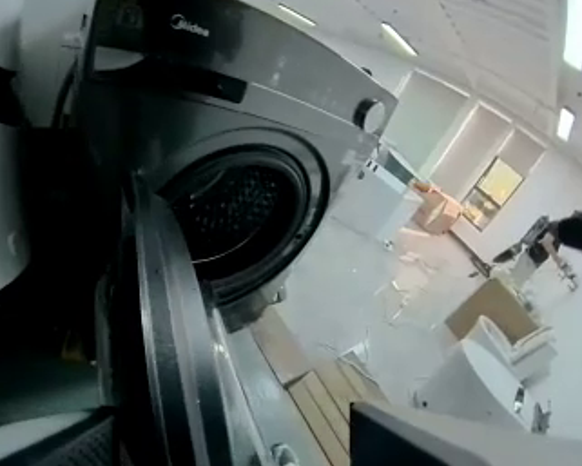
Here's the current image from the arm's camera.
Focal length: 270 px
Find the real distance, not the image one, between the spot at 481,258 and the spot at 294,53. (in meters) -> 5.86m.
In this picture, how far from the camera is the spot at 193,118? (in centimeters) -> 34cm.
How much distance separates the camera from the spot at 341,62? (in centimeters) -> 43cm.
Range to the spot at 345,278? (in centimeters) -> 223cm.
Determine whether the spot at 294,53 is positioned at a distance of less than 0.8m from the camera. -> Yep.
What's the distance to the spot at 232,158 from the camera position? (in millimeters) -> 432mm.
